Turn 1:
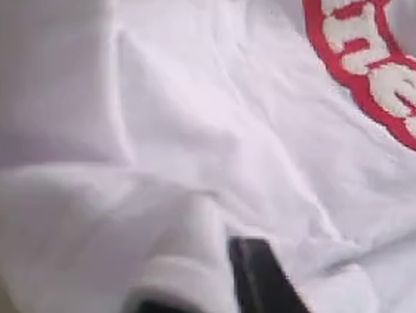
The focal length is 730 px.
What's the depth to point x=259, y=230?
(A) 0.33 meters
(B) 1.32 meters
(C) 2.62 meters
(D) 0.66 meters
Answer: (A) 0.33 meters
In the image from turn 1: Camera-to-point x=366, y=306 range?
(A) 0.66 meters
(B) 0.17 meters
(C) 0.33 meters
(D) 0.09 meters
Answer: (C) 0.33 meters
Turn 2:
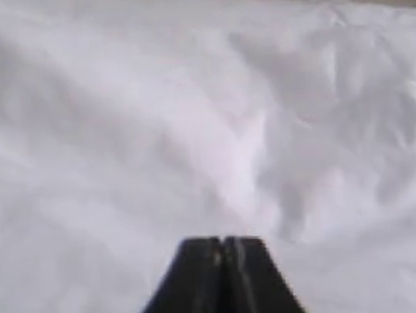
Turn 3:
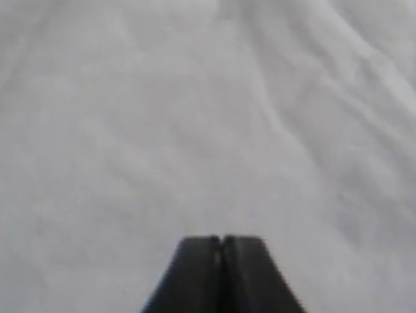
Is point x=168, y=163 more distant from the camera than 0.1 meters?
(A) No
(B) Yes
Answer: (B) Yes
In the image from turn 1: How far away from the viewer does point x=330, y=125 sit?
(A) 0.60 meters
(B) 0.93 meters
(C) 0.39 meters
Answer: (C) 0.39 meters
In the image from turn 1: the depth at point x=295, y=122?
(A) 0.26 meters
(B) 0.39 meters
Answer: (B) 0.39 meters
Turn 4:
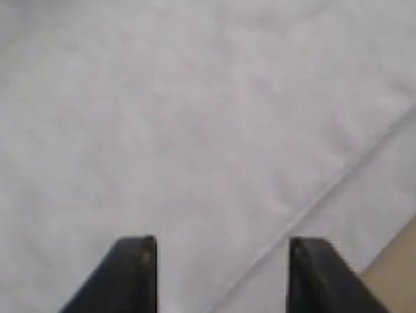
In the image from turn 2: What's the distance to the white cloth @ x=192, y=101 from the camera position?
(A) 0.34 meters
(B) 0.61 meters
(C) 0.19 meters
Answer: (A) 0.34 meters
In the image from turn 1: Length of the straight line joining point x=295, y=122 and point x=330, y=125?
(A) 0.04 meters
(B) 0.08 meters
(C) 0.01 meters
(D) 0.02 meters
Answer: (D) 0.02 meters
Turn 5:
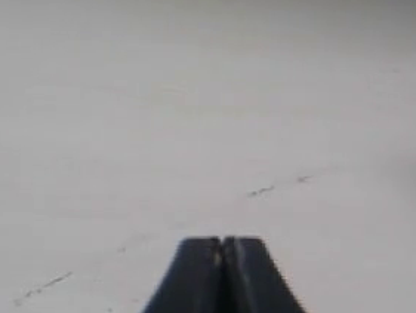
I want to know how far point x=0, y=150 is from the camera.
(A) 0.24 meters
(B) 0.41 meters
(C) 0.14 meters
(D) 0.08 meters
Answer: (B) 0.41 meters
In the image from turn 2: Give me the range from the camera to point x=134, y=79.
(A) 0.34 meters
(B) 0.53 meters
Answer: (A) 0.34 meters
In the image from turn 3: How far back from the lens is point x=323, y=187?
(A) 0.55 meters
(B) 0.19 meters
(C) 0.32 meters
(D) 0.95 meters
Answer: (B) 0.19 meters
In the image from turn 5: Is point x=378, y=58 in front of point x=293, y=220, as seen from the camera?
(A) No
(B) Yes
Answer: (A) No
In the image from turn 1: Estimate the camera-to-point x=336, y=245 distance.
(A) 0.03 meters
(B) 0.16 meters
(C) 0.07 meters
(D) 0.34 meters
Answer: (D) 0.34 meters
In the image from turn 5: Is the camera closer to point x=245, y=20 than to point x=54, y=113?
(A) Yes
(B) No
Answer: (B) No
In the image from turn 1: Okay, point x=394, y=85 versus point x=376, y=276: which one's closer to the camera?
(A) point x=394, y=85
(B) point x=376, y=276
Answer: (B) point x=376, y=276
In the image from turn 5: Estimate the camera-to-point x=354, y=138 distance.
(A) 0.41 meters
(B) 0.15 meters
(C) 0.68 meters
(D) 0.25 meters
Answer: (A) 0.41 meters
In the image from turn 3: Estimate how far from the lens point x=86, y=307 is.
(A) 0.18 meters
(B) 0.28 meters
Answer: (A) 0.18 meters
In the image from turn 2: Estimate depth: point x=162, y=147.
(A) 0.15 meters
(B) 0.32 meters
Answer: (B) 0.32 meters
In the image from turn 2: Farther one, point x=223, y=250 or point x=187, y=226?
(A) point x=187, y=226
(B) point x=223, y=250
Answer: (A) point x=187, y=226
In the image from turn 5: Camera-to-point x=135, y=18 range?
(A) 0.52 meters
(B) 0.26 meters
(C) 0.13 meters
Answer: (A) 0.52 meters
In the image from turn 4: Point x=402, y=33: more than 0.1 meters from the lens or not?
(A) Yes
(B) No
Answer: (A) Yes
